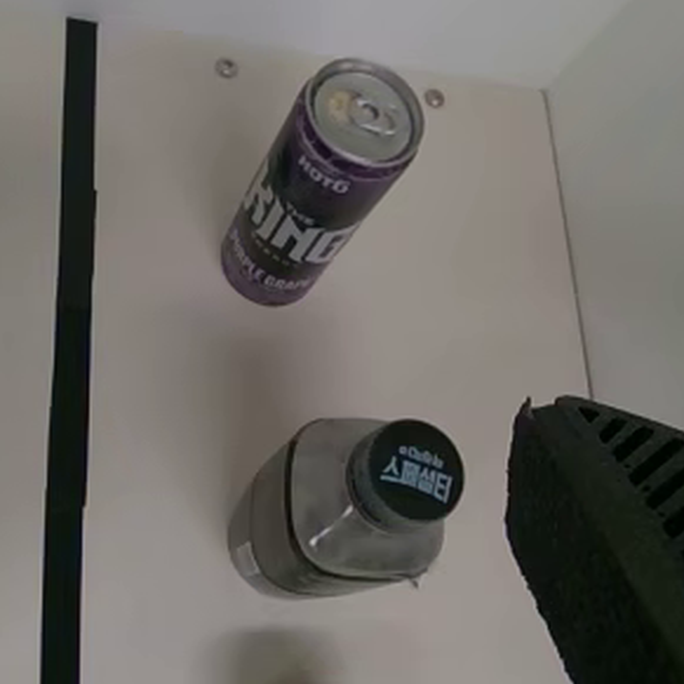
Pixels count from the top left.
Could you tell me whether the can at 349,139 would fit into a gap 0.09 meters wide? Yes
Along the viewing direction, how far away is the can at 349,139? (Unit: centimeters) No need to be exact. 39 centimeters
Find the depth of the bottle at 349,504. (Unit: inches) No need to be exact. 14 inches
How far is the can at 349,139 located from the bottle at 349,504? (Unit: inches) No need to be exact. 6 inches
